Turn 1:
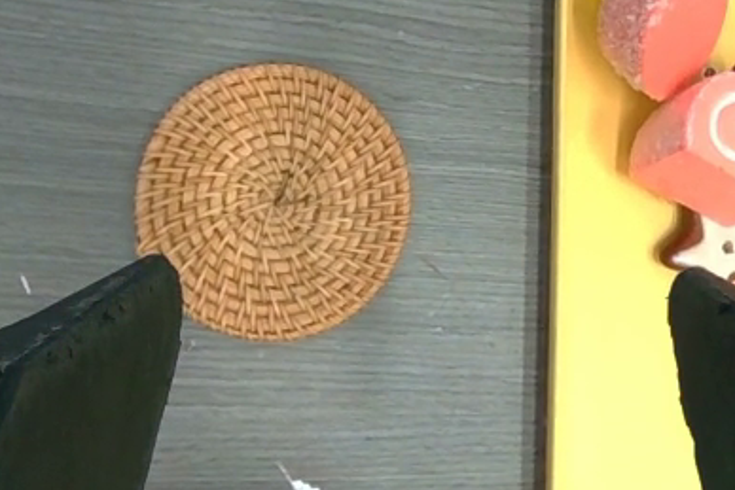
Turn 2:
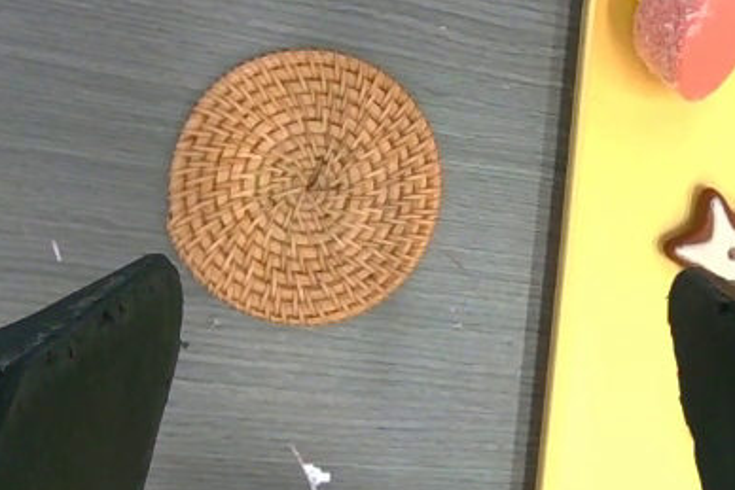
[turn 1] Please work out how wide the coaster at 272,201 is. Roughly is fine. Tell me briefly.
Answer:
Best guess: 10 cm.
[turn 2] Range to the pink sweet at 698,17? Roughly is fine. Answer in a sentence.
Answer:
The depth is 28 cm.
